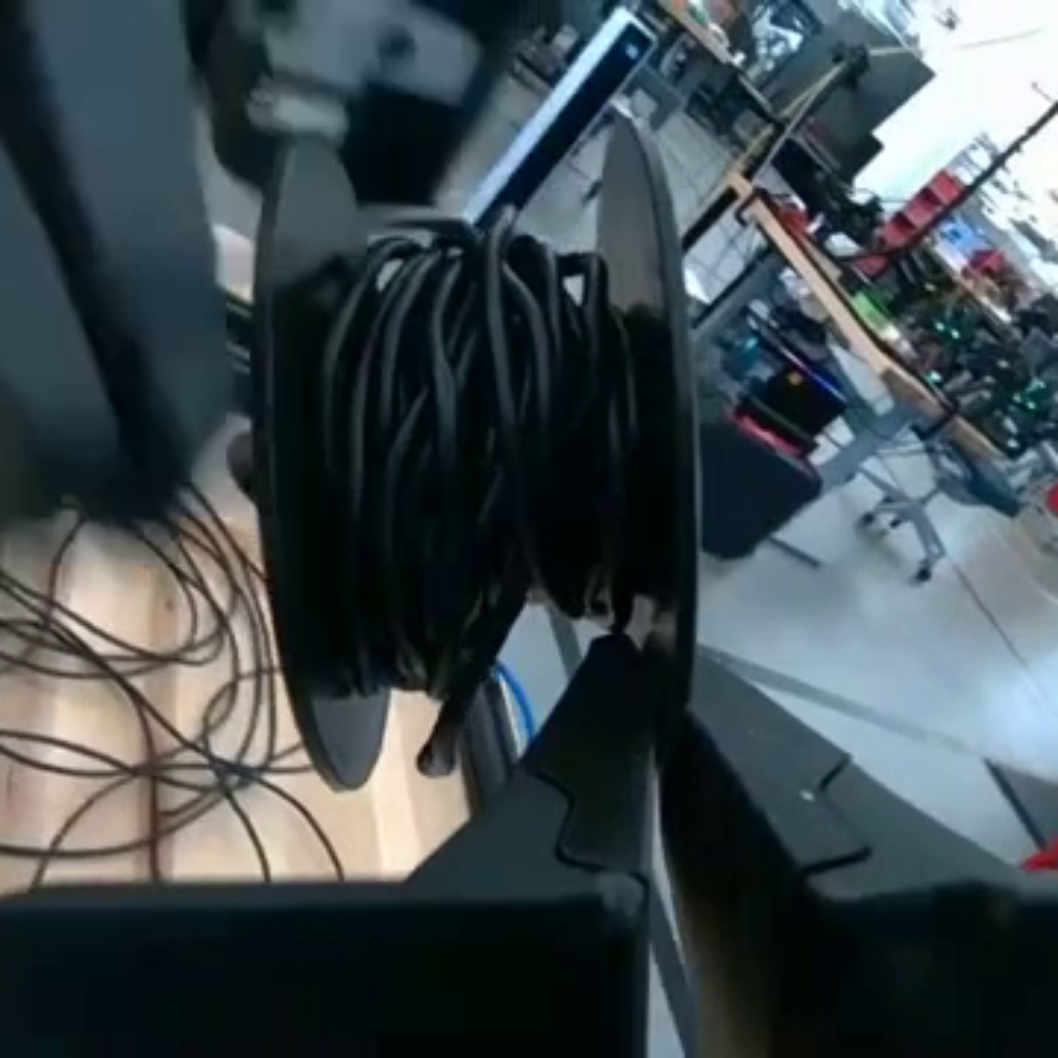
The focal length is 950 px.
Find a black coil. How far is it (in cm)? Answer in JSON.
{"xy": [480, 409], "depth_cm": 10.6}
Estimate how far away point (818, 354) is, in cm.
324.4
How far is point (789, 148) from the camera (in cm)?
363.9
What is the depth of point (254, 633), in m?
0.418
